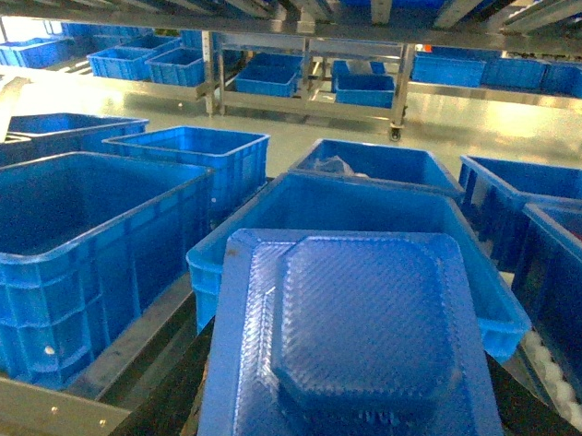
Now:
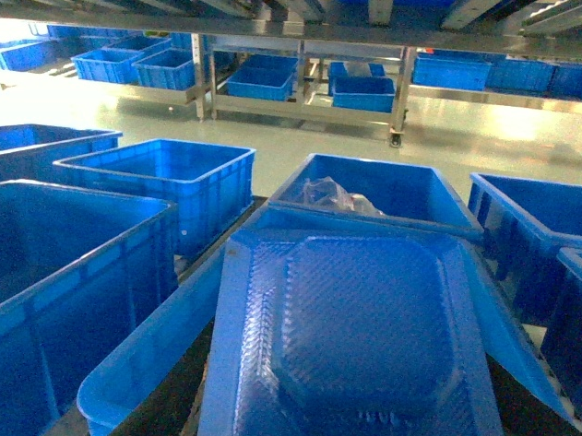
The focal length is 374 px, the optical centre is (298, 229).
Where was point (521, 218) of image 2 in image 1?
[497, 185]
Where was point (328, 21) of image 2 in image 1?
[336, 21]
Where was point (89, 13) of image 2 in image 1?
[124, 13]
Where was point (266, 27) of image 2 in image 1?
[281, 26]
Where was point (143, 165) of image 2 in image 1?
[170, 148]
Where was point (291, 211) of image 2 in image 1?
[307, 176]
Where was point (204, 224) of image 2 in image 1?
[229, 194]
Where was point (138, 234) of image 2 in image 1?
[189, 188]
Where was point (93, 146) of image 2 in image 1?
[125, 130]
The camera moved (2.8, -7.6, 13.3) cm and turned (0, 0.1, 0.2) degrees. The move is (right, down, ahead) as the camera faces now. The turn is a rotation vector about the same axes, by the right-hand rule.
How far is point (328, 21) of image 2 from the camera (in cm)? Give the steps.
Match in image 1: (336, 21)
Lens distortion: small
Corrected for the turn = (336, 21) rotated by (0, -0.1, -0.2) degrees = (335, 21)
Disparity in x = 335 - 328 = 7 px, too small to triangulate
Estimated depth ≈ 84.9 cm
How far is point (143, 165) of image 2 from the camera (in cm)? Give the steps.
Match in image 1: (170, 148)
Lens distortion: small
Corrected for the turn = (170, 148) rotated by (0, -0.1, -0.2) degrees = (169, 148)
Disparity in x = 169 - 143 = 26 px
Pixels from centre = 169 - 298 = -129 px
Depth = (focal length * move right - pixels from centre * move ahead) / disparity = (374 * 2.8 - (-129) * 13.3) / 26 = (1047.2 - (-1715.7)) / 26 = 2762.9 / 26 = 106.3 cm
